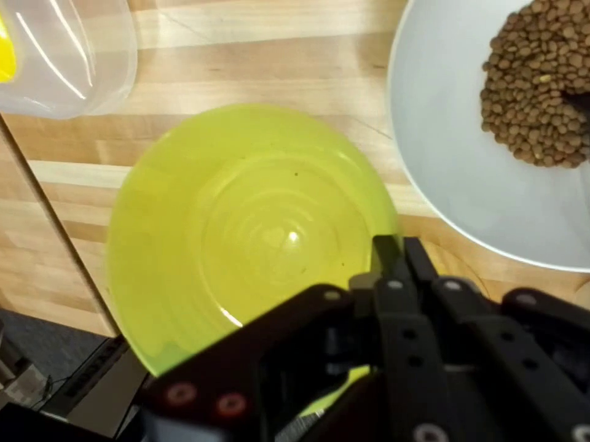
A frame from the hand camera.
the translucent yellow-green bowl @ (257,216) depth value: 20 centimetres
measured distance pixel (284,278) to the translucent yellow-green bowl @ (257,216): 3 centimetres
farther object (pixel (263,95) | pixel (585,175)): pixel (263,95)
pixel (334,34) depth (from camera): 28 centimetres
pixel (472,316) camera depth: 11 centimetres
range to pixel (284,278): 20 centimetres
